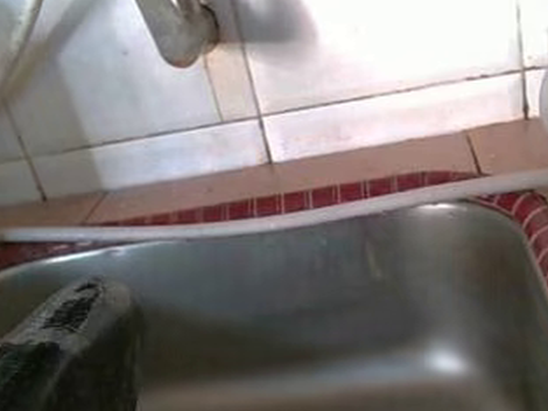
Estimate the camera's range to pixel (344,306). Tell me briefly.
Close to 485 mm.
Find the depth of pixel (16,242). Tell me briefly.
Its depth is about 514 mm.
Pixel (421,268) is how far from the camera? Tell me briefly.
It's roughly 455 mm from the lens.
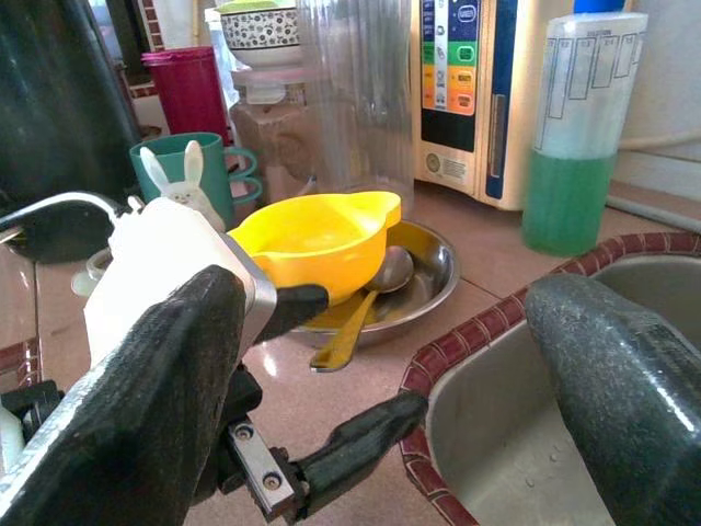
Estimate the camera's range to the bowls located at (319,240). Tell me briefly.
Close to 342 mm.
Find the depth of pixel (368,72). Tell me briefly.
Its depth is about 349 mm.
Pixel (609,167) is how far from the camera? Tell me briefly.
It's roughly 320 mm from the lens.
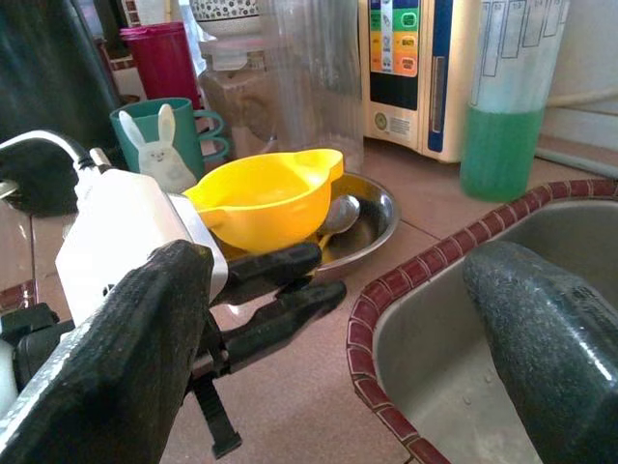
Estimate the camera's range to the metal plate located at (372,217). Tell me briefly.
Close to 321 mm.
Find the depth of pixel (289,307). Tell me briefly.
Its depth is about 154 mm.
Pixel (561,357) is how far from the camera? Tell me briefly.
It's roughly 64 mm from the lens.
